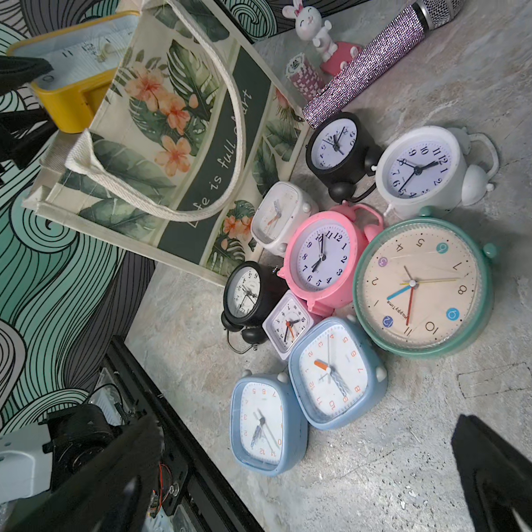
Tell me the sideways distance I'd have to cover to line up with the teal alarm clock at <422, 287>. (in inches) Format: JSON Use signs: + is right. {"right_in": 4.4}
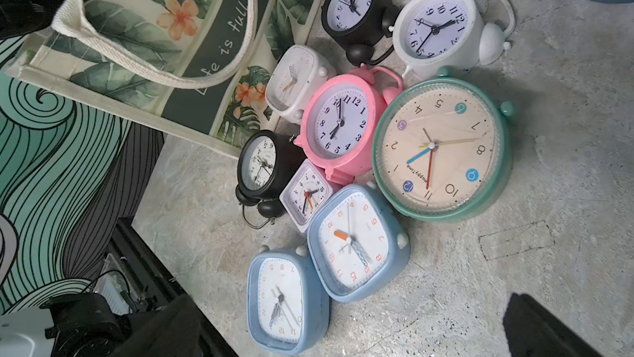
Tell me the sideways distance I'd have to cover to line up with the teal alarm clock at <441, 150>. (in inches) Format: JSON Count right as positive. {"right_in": 3.4}
